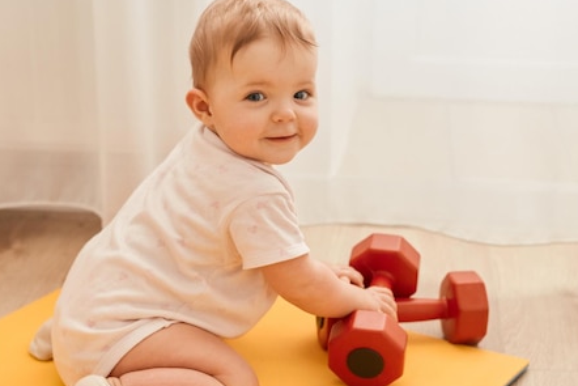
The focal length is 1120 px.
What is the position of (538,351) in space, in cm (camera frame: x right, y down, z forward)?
(31, 20, 140)

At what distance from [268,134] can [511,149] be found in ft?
1.98

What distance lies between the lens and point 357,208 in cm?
179

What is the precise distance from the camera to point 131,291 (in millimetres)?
1207

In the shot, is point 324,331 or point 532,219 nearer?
point 324,331

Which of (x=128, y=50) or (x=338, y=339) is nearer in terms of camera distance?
(x=338, y=339)

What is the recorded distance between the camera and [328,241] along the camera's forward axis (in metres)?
1.74

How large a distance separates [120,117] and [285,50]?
0.60 meters

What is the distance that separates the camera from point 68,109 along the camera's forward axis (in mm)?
1812

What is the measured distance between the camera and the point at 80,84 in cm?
180

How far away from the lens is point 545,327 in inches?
57.8

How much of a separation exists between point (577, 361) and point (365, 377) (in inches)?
11.5

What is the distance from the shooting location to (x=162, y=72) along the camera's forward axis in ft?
5.66

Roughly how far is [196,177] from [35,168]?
0.68 m

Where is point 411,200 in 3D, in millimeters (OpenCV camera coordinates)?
(193, 12, 1767)

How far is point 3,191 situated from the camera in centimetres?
183

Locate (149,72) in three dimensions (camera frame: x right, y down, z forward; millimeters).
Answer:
(-213, -184, 1709)

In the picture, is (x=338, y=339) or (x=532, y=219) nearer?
(x=338, y=339)

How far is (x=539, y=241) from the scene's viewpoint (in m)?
1.72

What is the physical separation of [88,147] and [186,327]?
26.8 inches

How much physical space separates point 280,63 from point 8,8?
751 millimetres
